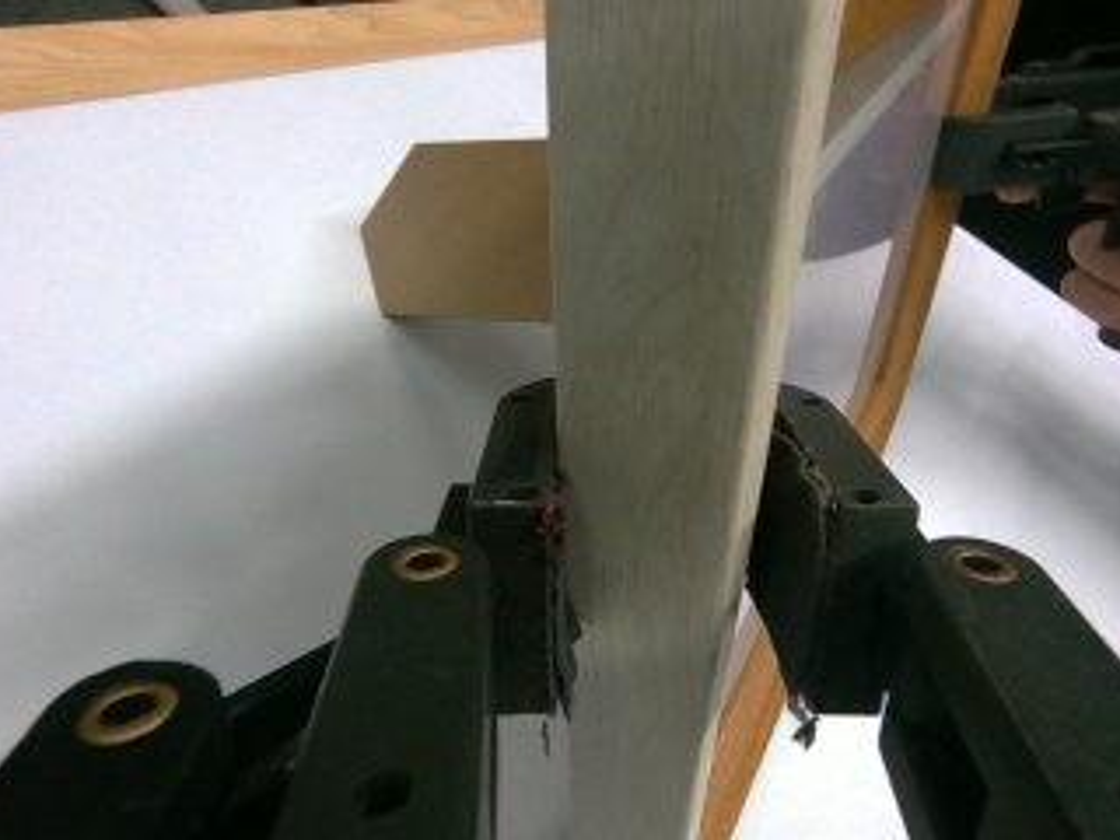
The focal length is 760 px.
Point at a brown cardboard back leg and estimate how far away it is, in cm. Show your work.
Pixel: (456, 222)
Opposite edges: (456, 145), (456, 316)
Span in pixels = 316 - 145 = 171 px
Real span ≈ 5.2 cm
Depth = focal length * real span / span in pixels = 760 * 5.2 / 171 = 23.1 cm
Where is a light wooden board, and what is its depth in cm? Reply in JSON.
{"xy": [687, 78], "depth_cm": 6.0}
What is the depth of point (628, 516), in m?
0.082
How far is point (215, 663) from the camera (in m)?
0.173
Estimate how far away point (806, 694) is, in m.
0.080
